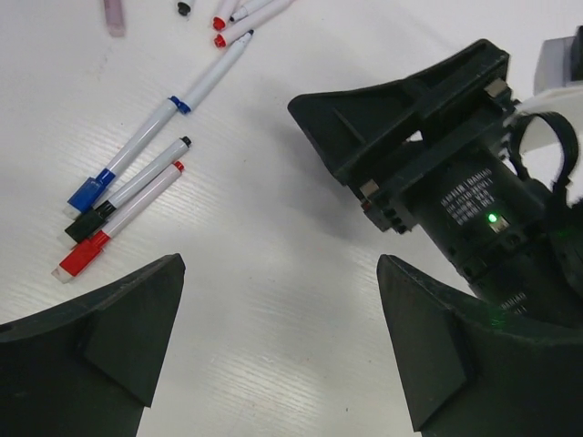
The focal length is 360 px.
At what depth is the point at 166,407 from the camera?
259 millimetres

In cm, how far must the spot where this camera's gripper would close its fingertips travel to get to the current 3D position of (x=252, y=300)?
14.0

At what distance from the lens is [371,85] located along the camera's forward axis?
314 mm

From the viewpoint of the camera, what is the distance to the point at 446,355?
0.09m

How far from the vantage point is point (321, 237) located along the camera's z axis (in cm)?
29.7

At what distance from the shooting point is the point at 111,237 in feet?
0.80

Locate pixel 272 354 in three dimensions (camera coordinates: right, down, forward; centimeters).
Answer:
(-1.7, 10.4, 28.3)

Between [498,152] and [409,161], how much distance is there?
5.3cm

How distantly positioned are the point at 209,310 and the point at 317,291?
8.8cm

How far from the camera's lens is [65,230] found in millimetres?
233

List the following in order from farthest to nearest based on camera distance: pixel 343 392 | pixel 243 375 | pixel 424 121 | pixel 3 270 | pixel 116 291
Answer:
pixel 343 392
pixel 243 375
pixel 3 270
pixel 424 121
pixel 116 291

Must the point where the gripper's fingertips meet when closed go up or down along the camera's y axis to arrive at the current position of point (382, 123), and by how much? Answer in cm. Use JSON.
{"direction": "up", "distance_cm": 7.2}

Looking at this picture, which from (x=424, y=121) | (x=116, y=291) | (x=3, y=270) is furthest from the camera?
(x=3, y=270)

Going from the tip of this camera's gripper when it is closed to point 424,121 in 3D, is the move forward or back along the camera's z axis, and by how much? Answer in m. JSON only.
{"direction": "forward", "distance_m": 0.030}

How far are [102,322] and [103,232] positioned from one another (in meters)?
0.17

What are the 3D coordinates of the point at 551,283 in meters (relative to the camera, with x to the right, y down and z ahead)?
(0.113, 0.026, 0.155)

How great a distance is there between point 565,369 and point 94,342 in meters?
0.09

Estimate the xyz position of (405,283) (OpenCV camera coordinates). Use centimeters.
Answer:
(3.7, 2.0, 11.6)

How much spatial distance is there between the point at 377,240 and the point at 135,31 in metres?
0.25

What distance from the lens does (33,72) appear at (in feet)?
0.77

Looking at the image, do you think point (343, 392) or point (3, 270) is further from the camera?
point (343, 392)

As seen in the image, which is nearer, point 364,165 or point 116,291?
point 116,291

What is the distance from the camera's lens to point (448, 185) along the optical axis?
18.4 cm

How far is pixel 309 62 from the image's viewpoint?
0.972 ft

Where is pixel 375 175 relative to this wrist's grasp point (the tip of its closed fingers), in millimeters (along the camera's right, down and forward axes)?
(52, -43, 50)

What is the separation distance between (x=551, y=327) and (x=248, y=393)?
0.812ft

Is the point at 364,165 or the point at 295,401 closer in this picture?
the point at 364,165
